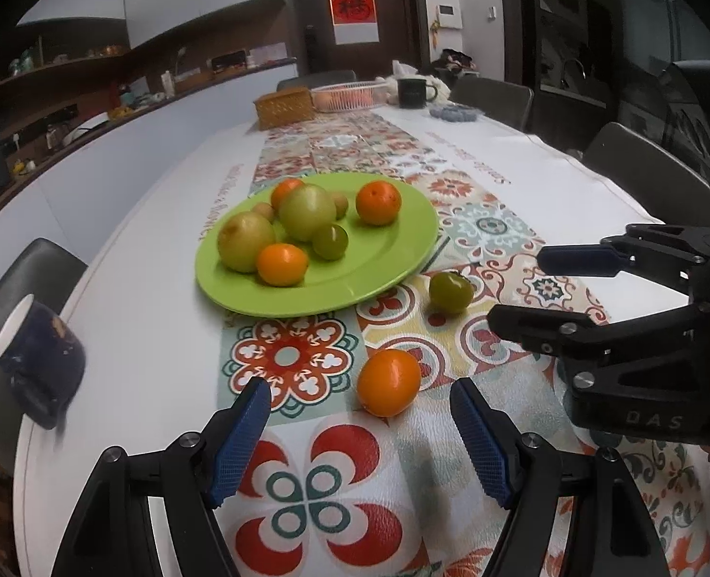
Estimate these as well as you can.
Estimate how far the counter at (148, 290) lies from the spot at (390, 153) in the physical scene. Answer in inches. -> About 15.5 inches
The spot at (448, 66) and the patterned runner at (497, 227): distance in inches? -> About 79.8 inches
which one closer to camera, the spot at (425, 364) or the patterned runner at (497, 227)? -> The spot at (425, 364)
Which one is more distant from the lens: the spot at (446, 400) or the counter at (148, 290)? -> The counter at (148, 290)
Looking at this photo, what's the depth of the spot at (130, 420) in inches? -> About 5.9 inches
